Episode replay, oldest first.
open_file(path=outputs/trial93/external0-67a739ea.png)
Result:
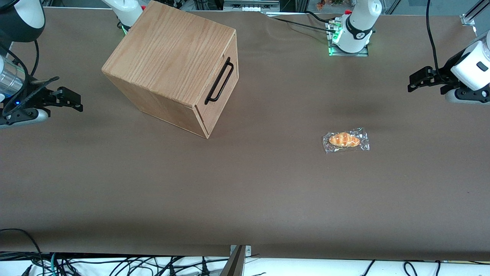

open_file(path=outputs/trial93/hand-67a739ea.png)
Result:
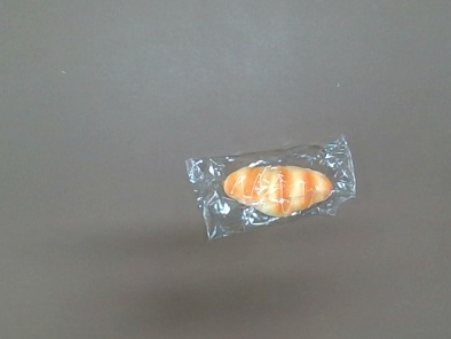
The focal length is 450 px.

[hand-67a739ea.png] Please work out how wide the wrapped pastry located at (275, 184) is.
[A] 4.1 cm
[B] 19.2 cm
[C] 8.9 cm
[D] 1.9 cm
[C]
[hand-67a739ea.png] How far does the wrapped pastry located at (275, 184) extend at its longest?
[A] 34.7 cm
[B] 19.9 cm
[B]
